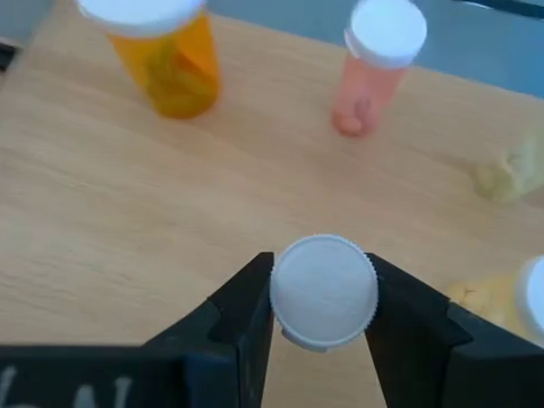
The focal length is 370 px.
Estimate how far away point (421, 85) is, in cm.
18.8
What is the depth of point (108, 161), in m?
0.172
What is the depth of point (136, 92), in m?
0.183
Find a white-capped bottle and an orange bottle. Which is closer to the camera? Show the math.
White-capped bottle: pixel (324, 290), depth ≈ 8.9 cm
Orange bottle: pixel (159, 57), depth ≈ 14.0 cm
Compare the depths: 8.9 < 14.0
Answer: white-capped bottle
